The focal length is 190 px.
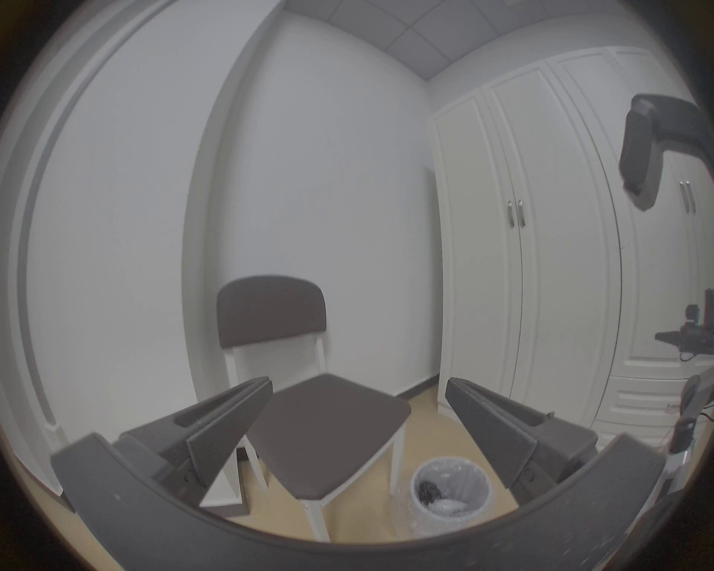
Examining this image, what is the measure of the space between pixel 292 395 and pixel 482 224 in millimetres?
1011

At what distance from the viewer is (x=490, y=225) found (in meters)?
0.72

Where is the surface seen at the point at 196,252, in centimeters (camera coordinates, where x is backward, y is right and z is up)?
(-47.2, -48.1, 10.5)

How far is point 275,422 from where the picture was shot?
0.40 metres

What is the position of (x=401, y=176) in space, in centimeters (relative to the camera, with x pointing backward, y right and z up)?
(-109.1, 28.5, 69.8)

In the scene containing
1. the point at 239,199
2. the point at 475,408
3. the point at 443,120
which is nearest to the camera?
the point at 475,408

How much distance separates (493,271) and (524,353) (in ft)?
1.23

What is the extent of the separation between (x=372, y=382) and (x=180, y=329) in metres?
0.92

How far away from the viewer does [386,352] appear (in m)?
1.04

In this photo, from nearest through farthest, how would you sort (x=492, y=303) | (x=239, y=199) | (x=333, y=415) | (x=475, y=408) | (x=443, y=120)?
(x=475, y=408)
(x=333, y=415)
(x=239, y=199)
(x=492, y=303)
(x=443, y=120)

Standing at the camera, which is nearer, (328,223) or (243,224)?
(243,224)

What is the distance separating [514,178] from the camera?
596 millimetres

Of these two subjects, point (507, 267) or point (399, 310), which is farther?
point (399, 310)

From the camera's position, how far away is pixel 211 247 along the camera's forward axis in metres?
0.59

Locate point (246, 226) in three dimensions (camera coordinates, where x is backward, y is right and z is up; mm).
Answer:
(-652, -418, 231)

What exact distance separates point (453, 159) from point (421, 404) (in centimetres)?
145.2

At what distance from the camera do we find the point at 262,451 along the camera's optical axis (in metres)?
0.30

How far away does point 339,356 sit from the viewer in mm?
877

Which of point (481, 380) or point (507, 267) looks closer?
point (507, 267)

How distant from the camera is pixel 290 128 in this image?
712 millimetres

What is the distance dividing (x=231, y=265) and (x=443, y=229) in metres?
0.99

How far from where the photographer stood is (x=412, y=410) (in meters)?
1.03

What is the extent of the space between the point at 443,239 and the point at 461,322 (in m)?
0.44
